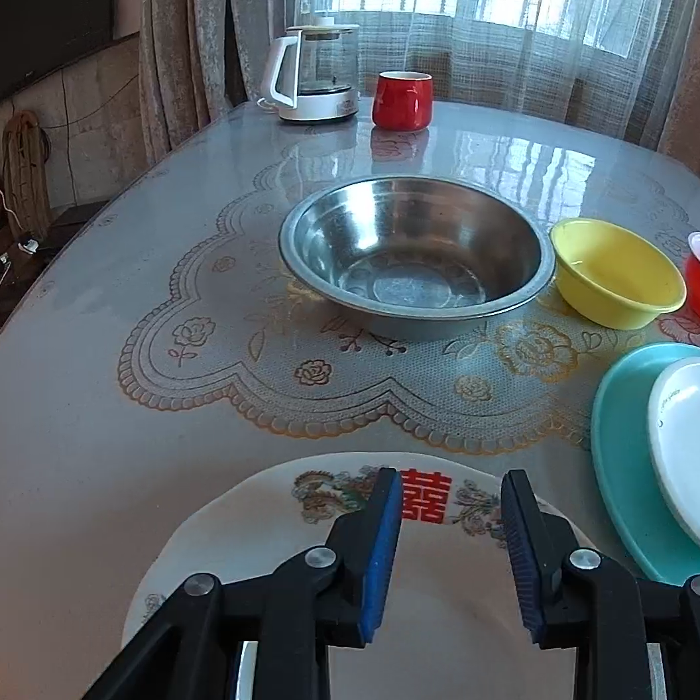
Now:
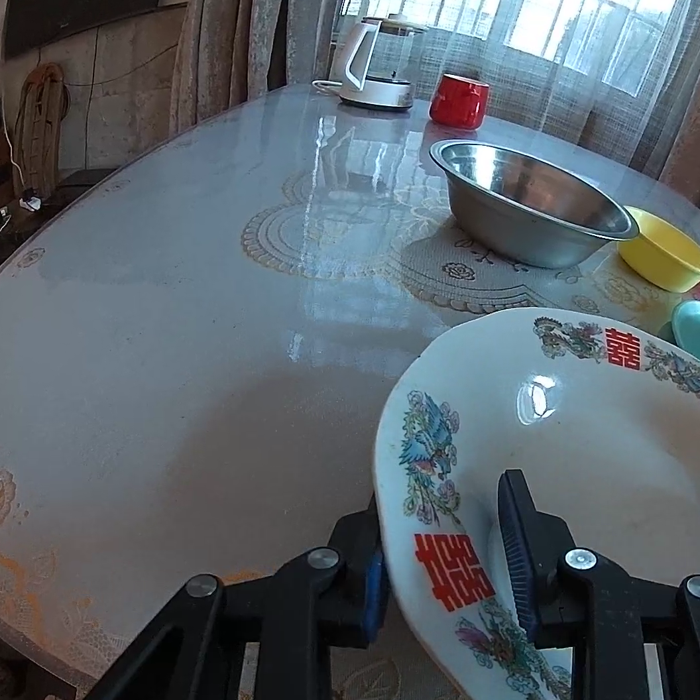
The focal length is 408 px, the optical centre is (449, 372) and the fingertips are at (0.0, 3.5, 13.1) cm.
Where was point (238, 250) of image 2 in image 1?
[115, 378]
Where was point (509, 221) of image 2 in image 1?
[352, 309]
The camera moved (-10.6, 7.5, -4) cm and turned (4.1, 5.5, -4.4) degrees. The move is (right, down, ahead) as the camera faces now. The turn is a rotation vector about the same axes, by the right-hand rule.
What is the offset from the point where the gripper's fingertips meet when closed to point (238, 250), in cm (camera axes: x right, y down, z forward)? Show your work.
Same point in image 1: (115, 378)
Lens distortion: too large to triangulate
Estimated depth ≈ 21.9 cm
Right of the camera ≈ -12.9 cm
Down from the camera ≈ -7.6 cm
Offset = (right, down, depth) − fingertips = (-12.9, -7.6, 21.9) − (0.0, 3.5, 13.1) = (-12.9, -11.1, 8.8) cm
Between the fingers? no
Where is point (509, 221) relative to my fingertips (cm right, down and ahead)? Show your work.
Same point in image 1: (352, 309)
Lens distortion: small
With the camera's turn undone = (352, 309) rotated by (-4.1, -5.5, 4.4) degrees = (315, 328)
Disparity in x = 315 − 509 = -194 px
Pixels from centre = 315 − 449 = -134 px
Depth = (focal length × move right − pixels from centre × move ahead) / disparity = (408 × (-10.6) − (-134) × (-4)) / (-194) = (-4324.8 − 536) / (-194) = -4860.8 / (-194) = 25.1 cm
Right of the camera ≈ 3.9 cm
Down from the camera ≈ -9.9 cm
Offset = (right, down, depth) − fingertips = (3.9, -9.9, 25.1) − (0.0, 3.5, 13.1) = (3.9, -13.4, 12.0) cm
Between the fingers? no
